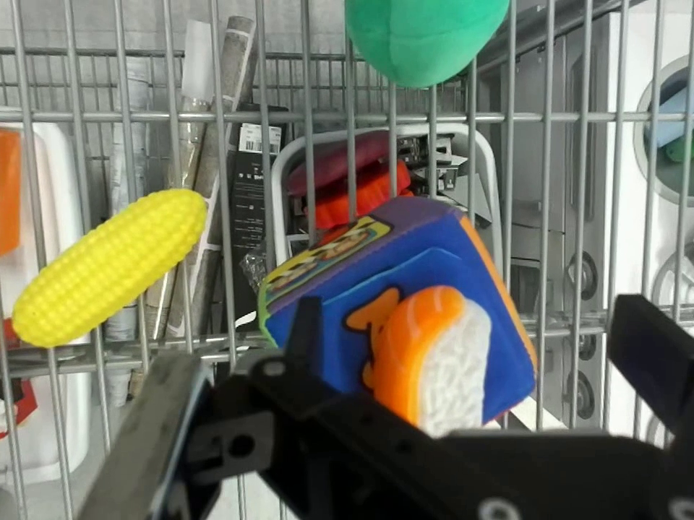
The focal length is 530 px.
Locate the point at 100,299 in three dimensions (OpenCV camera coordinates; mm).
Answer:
(-98, 16, 217)

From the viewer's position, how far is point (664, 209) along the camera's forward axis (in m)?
0.582

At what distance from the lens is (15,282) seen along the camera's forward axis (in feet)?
2.038

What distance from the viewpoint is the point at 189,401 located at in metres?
0.102

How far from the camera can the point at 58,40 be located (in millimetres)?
768

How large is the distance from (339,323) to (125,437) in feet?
0.294

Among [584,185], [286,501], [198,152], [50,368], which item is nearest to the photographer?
[286,501]

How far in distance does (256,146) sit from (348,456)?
64.3 cm

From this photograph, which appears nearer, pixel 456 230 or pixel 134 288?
pixel 456 230

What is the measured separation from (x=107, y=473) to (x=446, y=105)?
83.6 cm

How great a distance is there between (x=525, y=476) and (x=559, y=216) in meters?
0.628

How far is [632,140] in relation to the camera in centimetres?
58.4

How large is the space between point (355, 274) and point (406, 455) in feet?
0.333

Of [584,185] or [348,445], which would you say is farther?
[584,185]

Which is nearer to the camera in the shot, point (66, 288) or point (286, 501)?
point (286, 501)

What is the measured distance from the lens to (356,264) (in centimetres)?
17.9

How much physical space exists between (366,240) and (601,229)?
0.484 m

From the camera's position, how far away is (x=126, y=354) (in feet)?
0.860

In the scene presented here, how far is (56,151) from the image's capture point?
613mm

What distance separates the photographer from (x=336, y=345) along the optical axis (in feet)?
0.573

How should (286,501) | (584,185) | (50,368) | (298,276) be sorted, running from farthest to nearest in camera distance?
(584,185) → (50,368) → (298,276) → (286,501)

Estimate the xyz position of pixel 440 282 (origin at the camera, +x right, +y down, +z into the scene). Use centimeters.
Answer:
(3.1, 0.8, 17.5)

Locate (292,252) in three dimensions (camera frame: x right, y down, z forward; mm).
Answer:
(-74, -10, 730)
